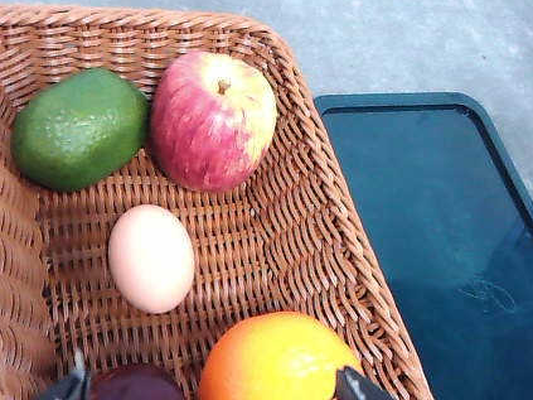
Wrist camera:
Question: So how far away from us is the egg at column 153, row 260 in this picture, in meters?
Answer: It's 0.282 meters away.

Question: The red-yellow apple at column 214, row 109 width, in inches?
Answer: Probably around 2.7 inches.

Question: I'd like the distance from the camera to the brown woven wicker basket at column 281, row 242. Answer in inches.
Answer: Close to 13.3 inches.

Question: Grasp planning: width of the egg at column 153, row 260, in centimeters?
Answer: That'd be about 4.3 centimeters.

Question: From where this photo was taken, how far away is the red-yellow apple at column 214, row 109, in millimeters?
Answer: The depth is 297 millimeters.

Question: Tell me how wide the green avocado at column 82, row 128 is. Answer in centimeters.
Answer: 5.3 centimeters, roughly.

